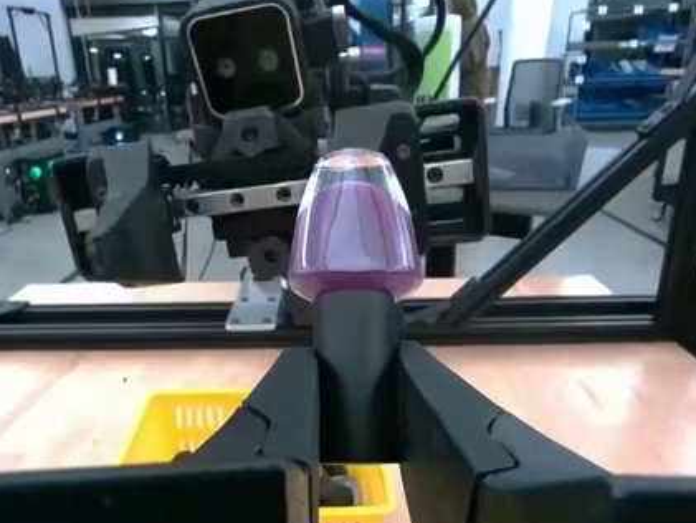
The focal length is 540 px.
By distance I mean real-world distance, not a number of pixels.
pixel (346, 250) to pixel (620, 4) straight line ... 553 cm.
pixel (341, 489) distance from lens ... 31 cm.
pixel (620, 4) depth estimate ... 465 cm.
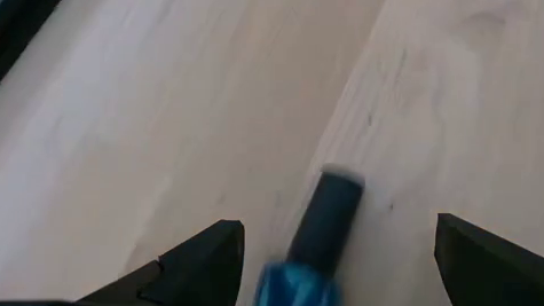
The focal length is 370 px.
pixel (166, 178) to pixel (237, 41) straight line ... 7 cm.
pixel (503, 274) distance from lens ... 7 cm.
pixel (44, 236) depth estimate ... 15 cm.
